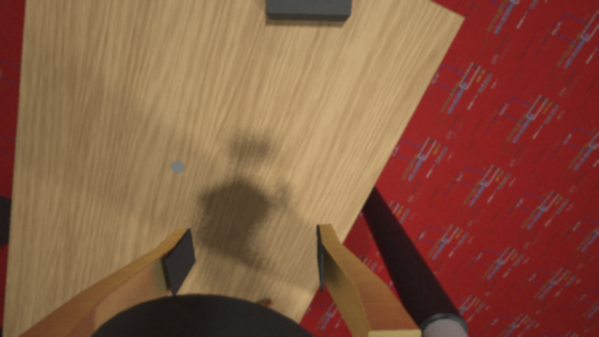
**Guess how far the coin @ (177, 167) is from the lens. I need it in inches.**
The z-distance from the camera to the coin @ (177, 167) is 15.7 in.

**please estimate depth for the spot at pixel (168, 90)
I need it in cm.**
The spot at pixel (168, 90) has a depth from the camera of 36.4 cm.

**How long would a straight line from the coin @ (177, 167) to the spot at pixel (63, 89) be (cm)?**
The distance of the coin @ (177, 167) from the spot at pixel (63, 89) is about 17.8 cm.

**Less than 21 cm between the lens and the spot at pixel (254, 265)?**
no

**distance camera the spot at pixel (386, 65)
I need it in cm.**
Along the camera's viewing axis, the spot at pixel (386, 65) is 35.2 cm out.

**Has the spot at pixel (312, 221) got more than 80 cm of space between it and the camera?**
no

